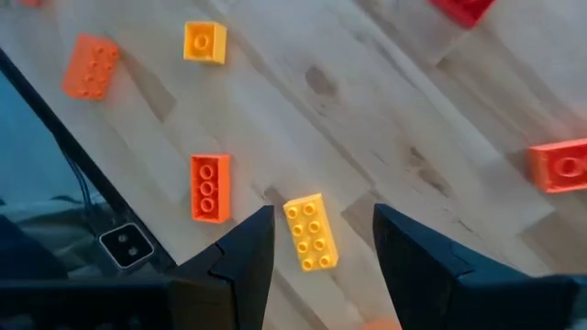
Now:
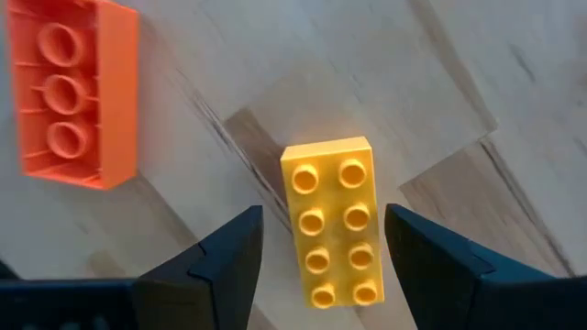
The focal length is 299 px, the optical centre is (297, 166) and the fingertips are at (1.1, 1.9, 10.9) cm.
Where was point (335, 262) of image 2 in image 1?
[310, 247]
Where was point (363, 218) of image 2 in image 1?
[316, 227]
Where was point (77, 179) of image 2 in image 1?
[209, 219]
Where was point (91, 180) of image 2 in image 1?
[214, 219]
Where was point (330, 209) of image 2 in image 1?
[303, 224]
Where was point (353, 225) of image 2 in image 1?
[313, 230]
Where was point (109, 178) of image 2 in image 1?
[221, 218]
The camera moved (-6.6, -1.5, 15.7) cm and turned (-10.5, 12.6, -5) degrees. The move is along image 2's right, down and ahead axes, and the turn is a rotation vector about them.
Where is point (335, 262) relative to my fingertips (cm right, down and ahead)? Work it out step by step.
In image 1: (310, 247)
Lens distortion: small
Without the rotation = (310, 247) rotated by (10.5, -12.6, 5) degrees = (240, 189)
Shift in x = 240 - 335 = -95 px
Pixels from centre = 240 - 297 = -57 px
Depth = (focal length × move right - pixels from centre × move ahead) / shift = (299 × (-6.6) - (-57) × 15.7) / (-95) = (-1973.4 - (-894.9)) / (-95) = -1078.5 / (-95) = 11.4 cm
Right of the camera = (x - centre x) × depth / focal length = (335 - 297) × 11.4 / 299 = 1.4 cm
Down from the camera = (y - centre y) × depth / focal length = (262 - 166) × 11.4 / 299 = 3.7 cm
From the fingertips = (right, down, depth) - fingertips = (1.4, 3.7, 11.4) - (1.1, 1.9, 10.9) = (0.3, 1.8, 0.5) cm
If I closed now, would that point be between the fingertips? no
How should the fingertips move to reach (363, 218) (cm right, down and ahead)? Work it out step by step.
In image 1: (316, 227)
Lens distortion: small
Without the rotation = (316, 227) rotated by (10.5, -12.6, 5) degrees = (247, 170)
Shift in x = 247 - 363 = -116 px
Pixels from centre = 247 - 297 = -50 px
Depth = (focal length × move right - pixels from centre × move ahead) / shift = (299 × (-6.6) - (-50) × 15.7) / (-116) = (-1973.4 - (-785)) / (-116) = -1188.4 / (-116) = 10.2 cm
Right of the camera = (x - centre x) × depth / focal length = (363 - 297) × 10.2 / 299 = 2.3 cm
Down from the camera = (y - centre y) × depth / focal length = (218 - 166) × 10.2 / 299 = 1.8 cm
From the fingertips = (right, down, depth) - fingertips = (2.3, 1.8, 10.2) - (1.1, 1.9, 10.9) = (1.2, -0.1, -0.7) cm
If I closed now, would that point be between the fingertips? yes
